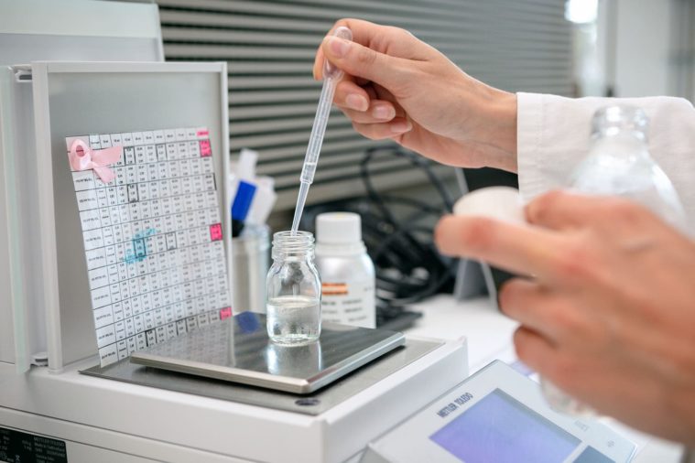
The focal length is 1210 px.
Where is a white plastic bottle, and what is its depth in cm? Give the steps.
Location: (344, 271)
Edge pixels: (334, 212), (355, 326)
Apparent span = √((355 - 334)² + (326 - 212)²) = 116 px
Actual span ≈ 9.4 cm
Depth = focal length · actual span / apparent span = 1210 · 9.4 / 116 = 98.1 cm
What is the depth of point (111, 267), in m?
0.756
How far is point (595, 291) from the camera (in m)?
0.572
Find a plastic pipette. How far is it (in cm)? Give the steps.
Location: (318, 129)
Edge pixels: (292, 233), (342, 26)
Apparent span = √((342 - 292)² + (233 - 26)²) = 213 px
Actual span ≈ 14.8 cm
Depth = focal length · actual span / apparent span = 1210 · 14.8 / 213 = 84.1 cm
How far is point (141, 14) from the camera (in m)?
0.846
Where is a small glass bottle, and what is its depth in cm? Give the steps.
Location: (293, 290)
Edge pixels: (290, 231), (294, 344)
Apparent span = √((294 - 290)² + (344 - 231)²) = 113 px
Actual span ≈ 7.2 cm
Depth = focal length · actual span / apparent span = 1210 · 7.2 / 113 = 77.1 cm
